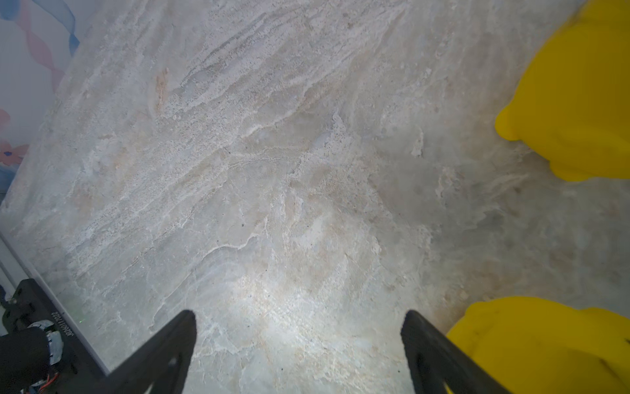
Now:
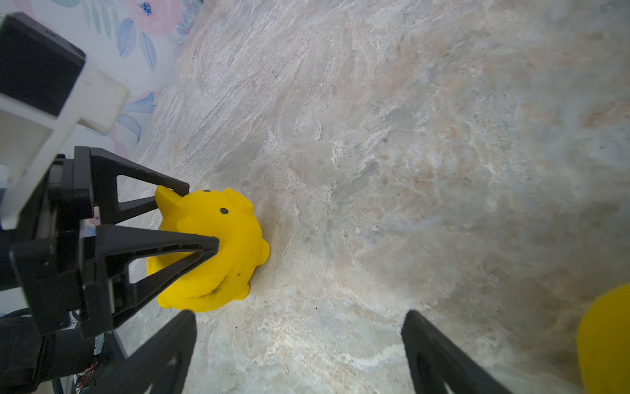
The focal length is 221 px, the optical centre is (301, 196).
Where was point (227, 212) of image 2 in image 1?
moved
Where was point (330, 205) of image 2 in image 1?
[429, 253]
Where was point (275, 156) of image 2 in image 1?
[346, 158]
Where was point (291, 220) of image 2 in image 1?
[368, 257]
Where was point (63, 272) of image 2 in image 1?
moved
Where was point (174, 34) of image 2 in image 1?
out of view
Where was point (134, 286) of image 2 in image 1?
moved
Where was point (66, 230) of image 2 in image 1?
moved
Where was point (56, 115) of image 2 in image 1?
moved
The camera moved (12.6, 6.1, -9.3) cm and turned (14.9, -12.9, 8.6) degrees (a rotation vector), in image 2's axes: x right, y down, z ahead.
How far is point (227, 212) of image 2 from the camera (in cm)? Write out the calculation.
In image 1: it moved, so can't triangulate
Depth: about 20.7 cm
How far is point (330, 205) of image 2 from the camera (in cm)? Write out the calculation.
In image 1: (429, 253)
Lens distortion: small
With the camera's turn undone = (429, 253) rotated by (-14.9, 12.9, -8.6) degrees = (543, 308)
Shift in x = 543 - 330 = 213 px
Pixels from centre = 543 - 301 = 242 px
Depth = (focal length * move right - pixels from centre * move ahead) / shift = (221 * 12.6 - 242 * (-9.3)) / 213 = (2784.6 - (-2250.6)) / 213 = 5035.2 / 213 = 23.6 cm
